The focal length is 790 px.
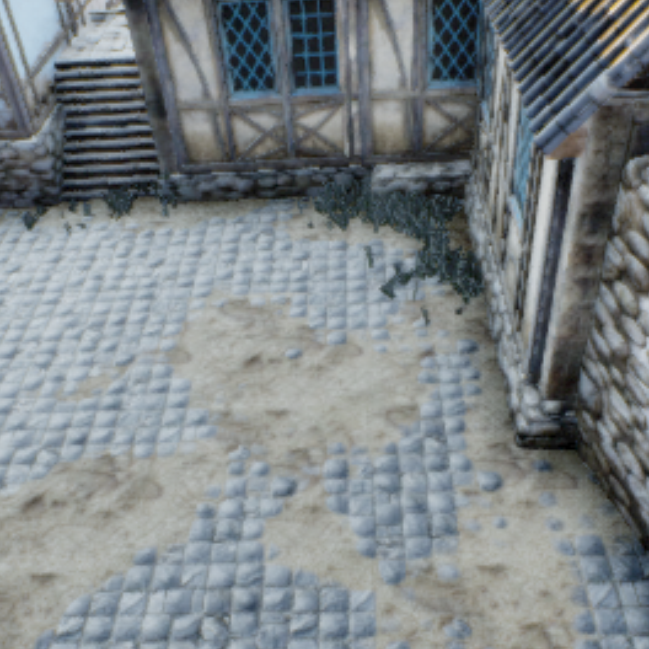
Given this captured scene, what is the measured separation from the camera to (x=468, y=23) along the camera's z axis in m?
10.5

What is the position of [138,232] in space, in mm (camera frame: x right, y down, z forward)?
(-2691, -1293, 11456)

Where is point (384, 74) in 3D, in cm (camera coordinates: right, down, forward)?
(81, -333, 1091)

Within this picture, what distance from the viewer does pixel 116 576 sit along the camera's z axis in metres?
6.90

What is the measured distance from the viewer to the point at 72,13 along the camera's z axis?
1372cm

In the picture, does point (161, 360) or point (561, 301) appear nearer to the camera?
point (561, 301)

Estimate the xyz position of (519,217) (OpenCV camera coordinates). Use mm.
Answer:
(2014, -1076, 8247)

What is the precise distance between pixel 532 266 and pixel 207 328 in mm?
3984

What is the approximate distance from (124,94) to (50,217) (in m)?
2.32

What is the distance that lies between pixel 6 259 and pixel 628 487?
341 inches

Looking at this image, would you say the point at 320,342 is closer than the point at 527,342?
No

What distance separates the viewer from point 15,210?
1219cm

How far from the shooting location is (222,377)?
350 inches

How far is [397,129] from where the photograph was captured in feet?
37.4

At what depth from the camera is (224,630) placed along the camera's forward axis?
6.42 m

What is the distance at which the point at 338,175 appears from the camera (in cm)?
1172

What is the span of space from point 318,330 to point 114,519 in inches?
131

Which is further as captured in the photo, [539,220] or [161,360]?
[161,360]

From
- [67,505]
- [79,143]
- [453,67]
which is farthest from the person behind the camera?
[79,143]

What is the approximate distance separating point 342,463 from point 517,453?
173cm

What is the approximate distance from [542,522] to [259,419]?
10.0 feet

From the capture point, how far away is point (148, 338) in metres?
9.53

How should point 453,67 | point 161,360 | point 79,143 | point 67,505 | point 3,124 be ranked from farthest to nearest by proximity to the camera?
point 79,143 → point 3,124 → point 453,67 → point 161,360 → point 67,505
